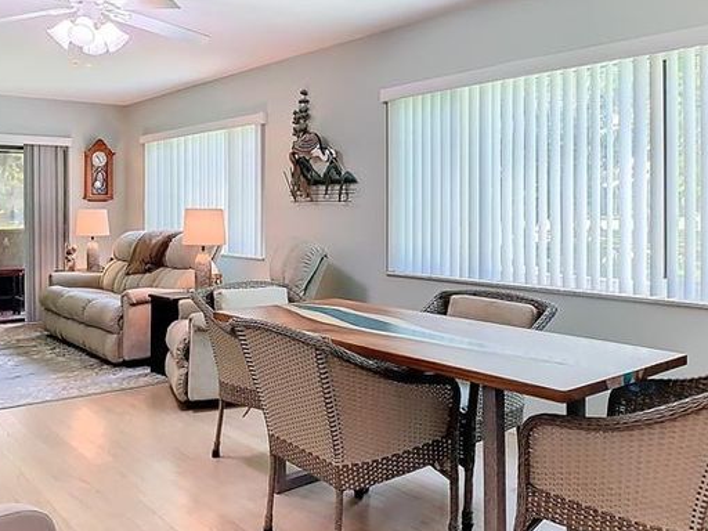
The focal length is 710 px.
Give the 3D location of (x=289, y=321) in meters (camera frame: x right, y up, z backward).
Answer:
(-0.28, -0.24, -3.10)

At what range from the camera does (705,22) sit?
302 cm

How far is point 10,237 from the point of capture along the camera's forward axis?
7542 mm

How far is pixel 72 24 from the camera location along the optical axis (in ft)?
10.8

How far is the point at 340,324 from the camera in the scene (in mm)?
3016

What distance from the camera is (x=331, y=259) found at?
17.1 feet

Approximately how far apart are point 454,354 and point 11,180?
21.6 ft

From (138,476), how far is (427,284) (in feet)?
6.67

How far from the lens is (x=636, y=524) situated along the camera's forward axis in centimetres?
191

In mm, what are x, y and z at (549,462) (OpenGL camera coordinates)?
(557, -557, -2064)

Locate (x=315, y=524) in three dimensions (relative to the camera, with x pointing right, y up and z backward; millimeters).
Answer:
(-147, -1000, -2831)

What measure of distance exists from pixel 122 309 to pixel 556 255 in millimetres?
3256

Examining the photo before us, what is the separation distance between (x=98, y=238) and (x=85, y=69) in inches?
104

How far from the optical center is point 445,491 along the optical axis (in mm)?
3163

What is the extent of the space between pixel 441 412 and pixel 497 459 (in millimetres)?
343

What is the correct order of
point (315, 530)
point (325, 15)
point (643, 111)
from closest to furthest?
1. point (315, 530)
2. point (643, 111)
3. point (325, 15)

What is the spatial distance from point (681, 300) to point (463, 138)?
5.18 feet

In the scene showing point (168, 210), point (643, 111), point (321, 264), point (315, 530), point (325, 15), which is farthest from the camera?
point (168, 210)

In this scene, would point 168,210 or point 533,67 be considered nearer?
point 533,67

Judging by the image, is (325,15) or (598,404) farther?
(325,15)

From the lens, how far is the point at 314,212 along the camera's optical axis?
536cm

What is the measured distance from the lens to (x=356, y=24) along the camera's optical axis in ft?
14.7
